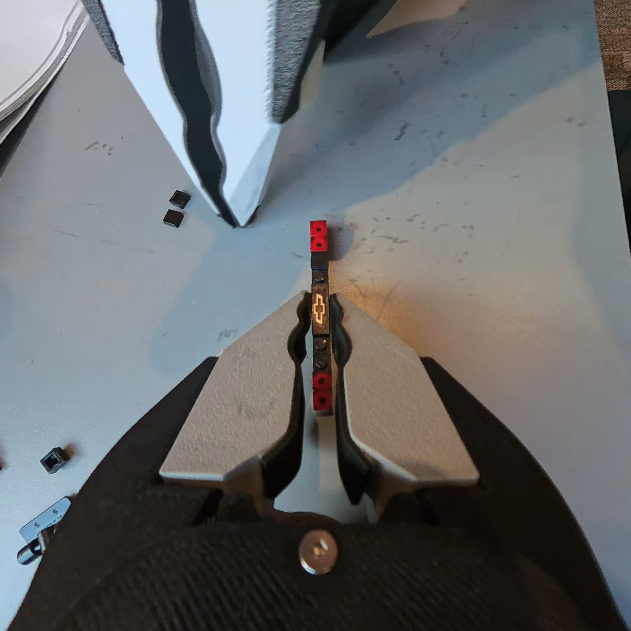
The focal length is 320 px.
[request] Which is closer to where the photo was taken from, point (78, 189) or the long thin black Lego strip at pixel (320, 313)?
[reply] The long thin black Lego strip at pixel (320, 313) is closer.
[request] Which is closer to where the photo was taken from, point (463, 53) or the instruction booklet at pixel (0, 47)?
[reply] Point (463, 53) is closer.
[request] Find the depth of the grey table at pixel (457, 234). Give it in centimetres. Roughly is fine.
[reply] It's roughly 16 cm from the lens.
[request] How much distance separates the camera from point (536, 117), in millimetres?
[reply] Depth: 170 mm.
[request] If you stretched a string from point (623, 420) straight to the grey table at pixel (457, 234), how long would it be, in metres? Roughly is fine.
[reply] approx 0.10 m
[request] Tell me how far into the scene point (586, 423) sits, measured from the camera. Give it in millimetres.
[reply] I'd estimate 129 mm.
